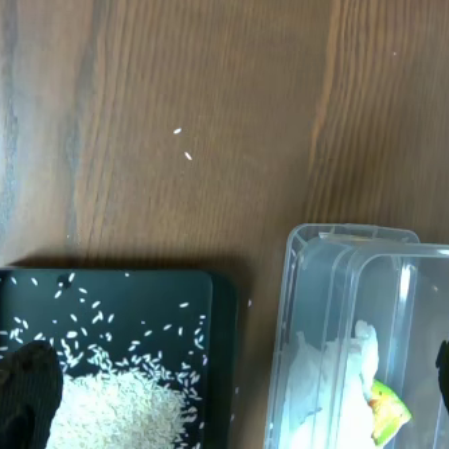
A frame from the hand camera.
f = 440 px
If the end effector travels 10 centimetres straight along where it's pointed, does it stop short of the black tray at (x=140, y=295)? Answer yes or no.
Yes
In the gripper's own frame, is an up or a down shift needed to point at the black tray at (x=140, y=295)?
For pointing at the black tray at (x=140, y=295), the required vertical shift in the gripper's frame is down.
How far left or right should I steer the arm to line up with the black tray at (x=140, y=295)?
84 millimetres to the left to line up with the black tray at (x=140, y=295).
